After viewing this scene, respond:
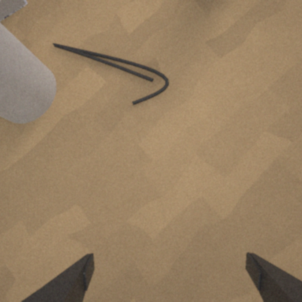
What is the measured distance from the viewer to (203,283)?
0.23m

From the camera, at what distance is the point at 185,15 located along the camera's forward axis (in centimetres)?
30.7

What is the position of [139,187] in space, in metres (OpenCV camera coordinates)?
(-0.013, 0.041, 0.264)

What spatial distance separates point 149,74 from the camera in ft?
0.97

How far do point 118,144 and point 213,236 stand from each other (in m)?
0.15

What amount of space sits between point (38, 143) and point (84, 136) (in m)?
0.07

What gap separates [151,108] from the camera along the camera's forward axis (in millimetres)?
284

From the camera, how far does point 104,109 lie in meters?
0.30

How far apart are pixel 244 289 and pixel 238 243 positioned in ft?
0.13

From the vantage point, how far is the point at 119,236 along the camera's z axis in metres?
0.26

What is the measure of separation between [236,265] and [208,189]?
7.7 centimetres

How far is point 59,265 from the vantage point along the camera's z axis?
26.0 centimetres

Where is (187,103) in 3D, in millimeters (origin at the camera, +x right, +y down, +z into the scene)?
(43, -57, 278)

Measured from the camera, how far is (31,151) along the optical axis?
0.30 m

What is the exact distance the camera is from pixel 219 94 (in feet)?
0.90

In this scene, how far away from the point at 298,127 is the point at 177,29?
0.619ft

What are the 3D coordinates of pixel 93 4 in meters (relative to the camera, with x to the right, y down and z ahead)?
(-0.085, -0.215, 0.339)
